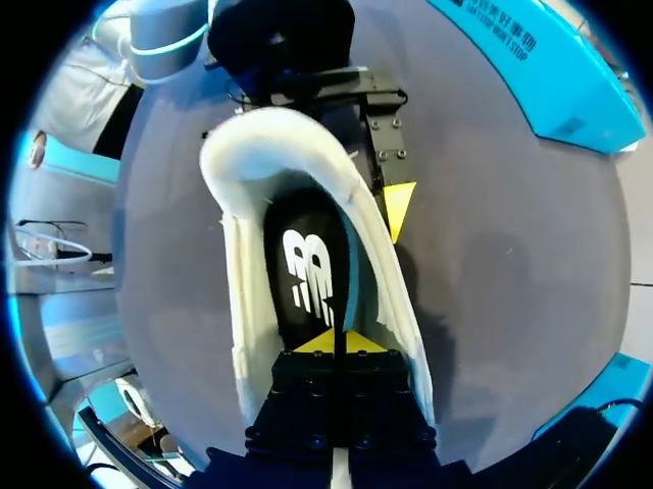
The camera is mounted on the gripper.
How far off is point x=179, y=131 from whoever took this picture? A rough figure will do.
Approximately 0.19 metres.
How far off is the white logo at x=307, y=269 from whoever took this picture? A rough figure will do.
Approximately 0.12 metres.
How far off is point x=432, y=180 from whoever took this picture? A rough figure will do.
Approximately 0.16 metres.
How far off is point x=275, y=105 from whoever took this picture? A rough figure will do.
Approximately 0.10 metres.
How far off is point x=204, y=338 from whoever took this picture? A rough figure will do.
Approximately 0.18 metres.
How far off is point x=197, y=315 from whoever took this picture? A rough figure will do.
Approximately 0.18 metres.
